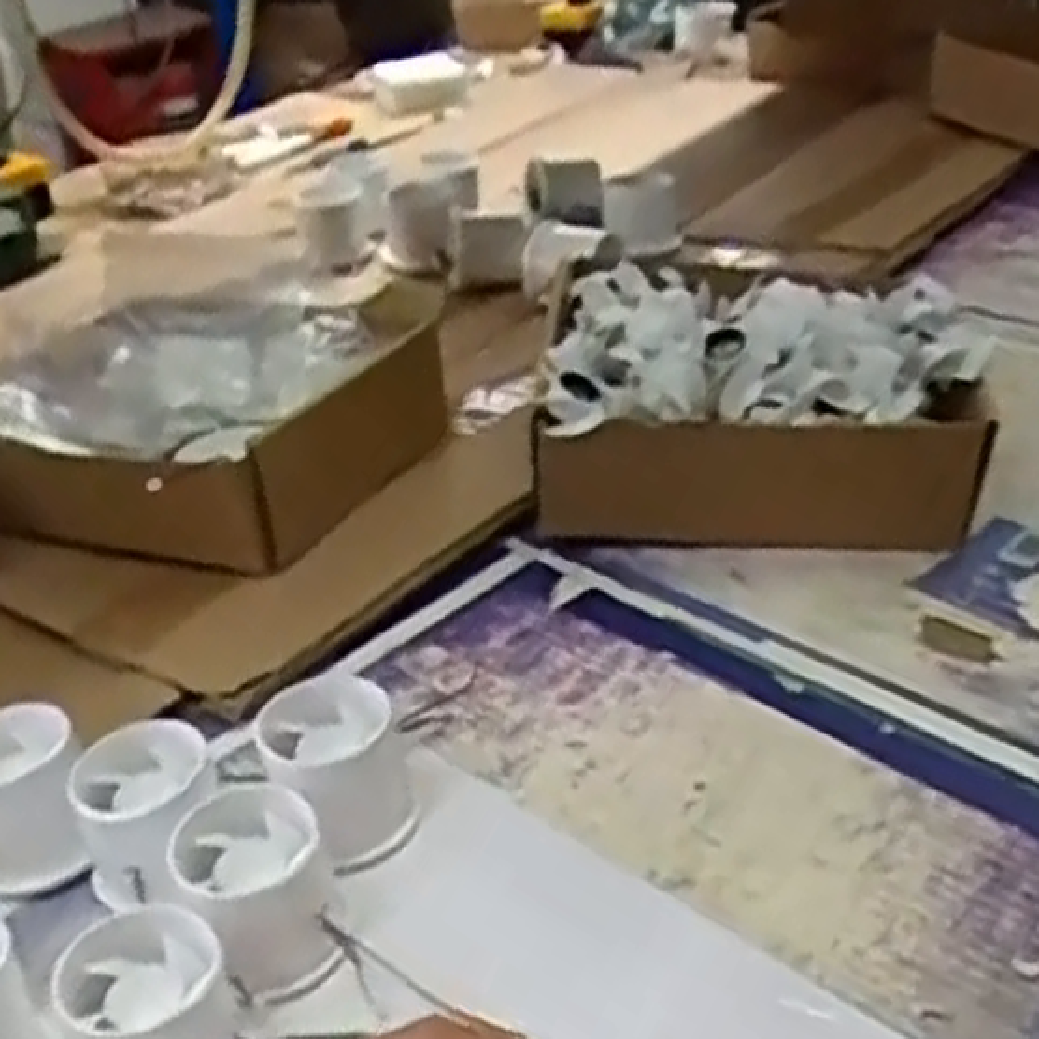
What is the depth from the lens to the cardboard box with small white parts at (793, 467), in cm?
72.3
